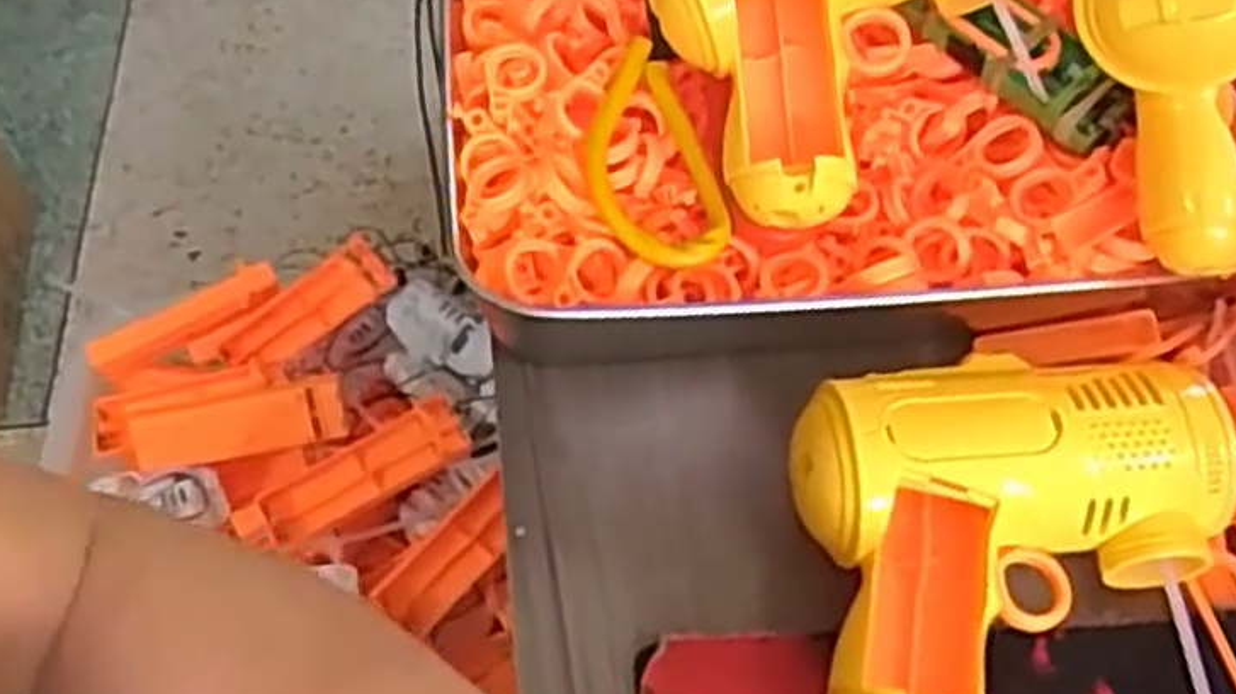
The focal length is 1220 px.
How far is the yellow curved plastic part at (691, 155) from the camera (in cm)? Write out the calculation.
Opposite edges: (624, 52), (715, 260)
Physical span: about 8.2 cm
Span in pixels = sqrt((715 - 624)^2 + (260 - 52)^2) = 227 px
Distance from the camera = focal length * physical span / span in pixels = 1220 * 8.2 / 227 = 44.1 cm
